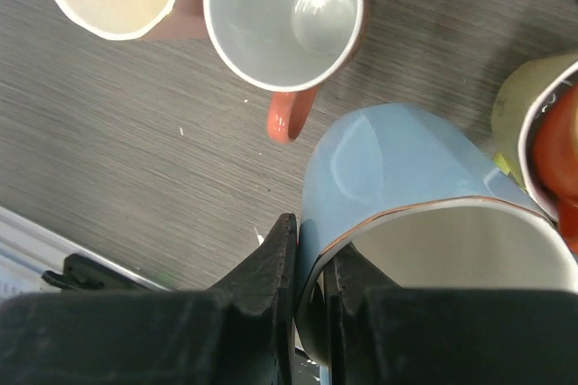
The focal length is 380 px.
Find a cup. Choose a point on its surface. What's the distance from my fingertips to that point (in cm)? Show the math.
Where the fingertips would meet: pixel (311, 225), depth: about 14.9 cm
Cup: pixel (286, 17), depth: about 26.8 cm
Forward = object depth - fingertip depth = 26.8 - 14.9 = 11.9 cm
Right of the fingertips: about -2.0 cm
Down from the fingertips: about -13.3 cm
Straight-line distance = sqrt(forward^2 + right^2 + down^2) = sqrt(11.9^2 + (-2.0)^2 + (-13.3)^2) = 18.0 cm
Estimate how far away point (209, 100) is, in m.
0.319
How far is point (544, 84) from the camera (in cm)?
16.4
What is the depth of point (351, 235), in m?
0.096
